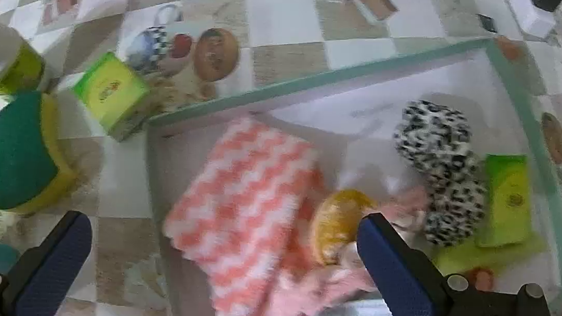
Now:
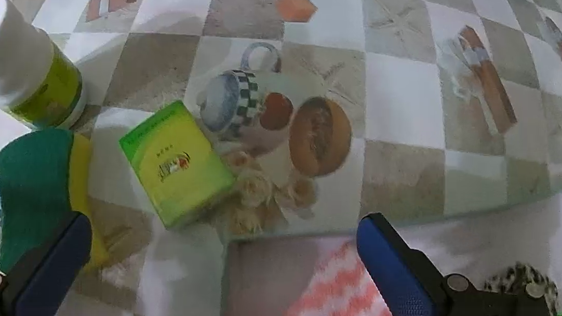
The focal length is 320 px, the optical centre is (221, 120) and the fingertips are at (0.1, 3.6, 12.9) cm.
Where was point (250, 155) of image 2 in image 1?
[166, 77]
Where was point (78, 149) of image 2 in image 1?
[45, 105]
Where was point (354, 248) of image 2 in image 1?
[248, 115]
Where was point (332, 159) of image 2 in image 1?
[226, 66]
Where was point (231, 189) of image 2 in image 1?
[152, 97]
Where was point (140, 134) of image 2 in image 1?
[86, 78]
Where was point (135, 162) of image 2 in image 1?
[85, 97]
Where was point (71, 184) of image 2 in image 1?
[43, 129]
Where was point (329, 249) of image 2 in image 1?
[226, 119]
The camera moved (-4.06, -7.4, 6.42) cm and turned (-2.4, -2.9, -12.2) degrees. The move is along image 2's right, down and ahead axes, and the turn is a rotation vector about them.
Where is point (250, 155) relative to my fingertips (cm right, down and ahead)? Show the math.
In image 1: (166, 77)
Lens distortion: small
With the camera's turn undone = (166, 77) rotated by (2.4, 2.9, 12.2) degrees = (194, 55)
Shift in y = 55 − 155 = -100 px
Pixels from centre = 55 − 120 = -65 px
Depth = (focal length × move down − pixels from centre × move ahead) ÷ shift = (320 × (-7.4) − (-65) × 6.42) ÷ (-100) = (-2368 − (-417.3)) ÷ (-100) = -1950.7 ÷ (-100) = 19.5 cm
Right of the camera = (x − centre x) × depth ÷ focal length = (250 − 221) × 19.5 ÷ 320 = 1.8 cm
Down from the camera = (y − centre y) × depth ÷ focal length = (155 − 120) × 19.5 ÷ 320 = 2.1 cm
From the fingertips = (right, down, depth) − fingertips = (1.8, 2.1, 19.5) − (0.1, 3.6, 12.9) = (1.7, -1.5, 6.6) cm
Between the fingers? no
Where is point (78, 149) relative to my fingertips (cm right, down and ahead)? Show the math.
In image 1: (45, 105)
Lens distortion: too large to triangulate
Depth ≈ 18.8 cm
Right of the camera ≈ -9.1 cm
Down from the camera ≈ 1.9 cm
From the fingertips = (right, down, depth) − fingertips = (-9.1, 1.9, 18.8) − (0.1, 3.6, 12.9) = (-9.2, -1.7, 5.9) cm
Between the fingers? no
